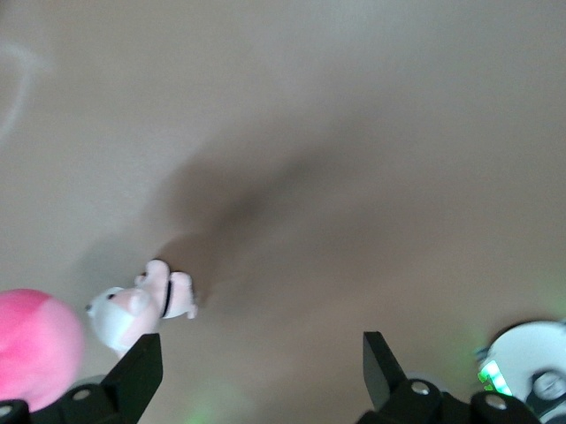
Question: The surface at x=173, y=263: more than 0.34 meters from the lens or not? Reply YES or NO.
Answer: YES

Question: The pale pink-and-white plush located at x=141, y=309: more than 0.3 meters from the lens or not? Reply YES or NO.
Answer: YES

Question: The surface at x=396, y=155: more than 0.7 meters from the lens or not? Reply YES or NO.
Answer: NO

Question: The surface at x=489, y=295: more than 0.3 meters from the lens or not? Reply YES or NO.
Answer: YES

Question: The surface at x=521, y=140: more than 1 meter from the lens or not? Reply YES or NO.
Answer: NO

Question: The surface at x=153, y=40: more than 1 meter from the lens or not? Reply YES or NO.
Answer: NO

